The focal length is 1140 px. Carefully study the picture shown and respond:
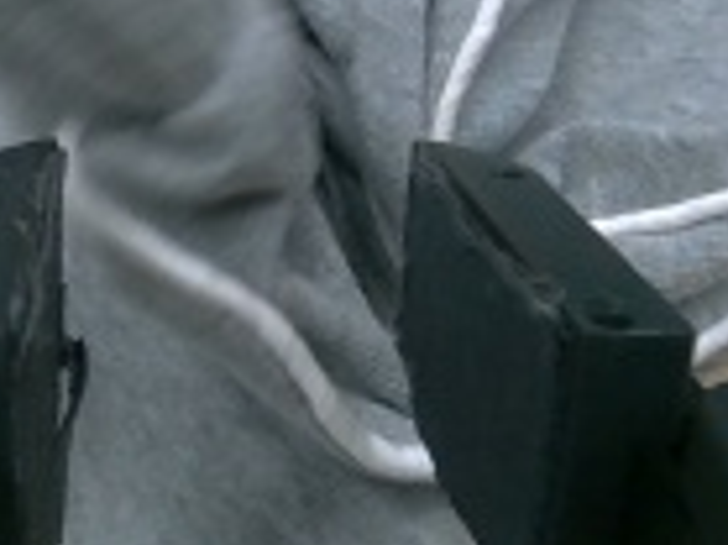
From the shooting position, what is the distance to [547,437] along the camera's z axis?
0.074 meters

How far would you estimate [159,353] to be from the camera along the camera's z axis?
0.157m

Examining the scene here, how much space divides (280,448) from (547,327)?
84 mm

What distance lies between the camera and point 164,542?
146mm

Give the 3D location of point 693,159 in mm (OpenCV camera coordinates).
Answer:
(35, -13, 132)

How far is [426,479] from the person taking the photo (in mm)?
142

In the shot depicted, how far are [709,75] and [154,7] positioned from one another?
73mm

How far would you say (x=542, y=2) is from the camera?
5.68 inches

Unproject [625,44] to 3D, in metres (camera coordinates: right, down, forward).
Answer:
(0.032, -0.029, 0.150)

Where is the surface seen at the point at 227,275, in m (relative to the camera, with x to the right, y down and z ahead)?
(-0.013, 0.000, 0.106)

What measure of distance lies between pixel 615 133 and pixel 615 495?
6.7 cm

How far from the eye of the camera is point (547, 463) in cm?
7.4

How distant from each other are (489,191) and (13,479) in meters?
0.040

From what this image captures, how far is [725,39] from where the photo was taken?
151mm

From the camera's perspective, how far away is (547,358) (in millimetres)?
73

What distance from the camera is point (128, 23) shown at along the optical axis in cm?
10.0
